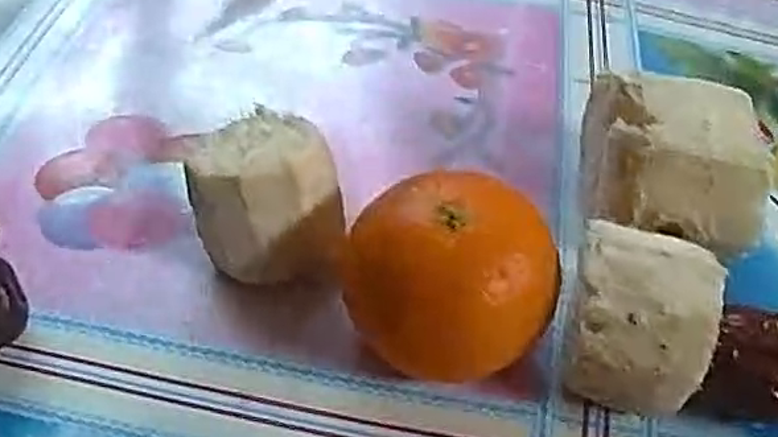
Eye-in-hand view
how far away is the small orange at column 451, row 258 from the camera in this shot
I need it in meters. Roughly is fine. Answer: 0.12
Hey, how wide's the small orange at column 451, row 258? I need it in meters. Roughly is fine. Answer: 0.03
